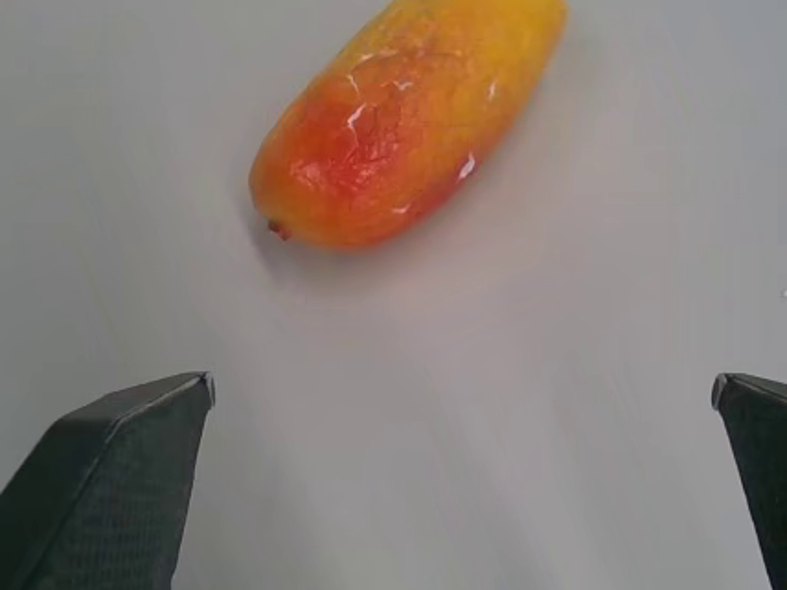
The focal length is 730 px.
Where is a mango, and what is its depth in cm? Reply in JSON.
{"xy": [414, 103], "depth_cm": 20.3}
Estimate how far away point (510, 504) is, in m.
0.196
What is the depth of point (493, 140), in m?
0.218
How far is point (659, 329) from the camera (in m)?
0.218
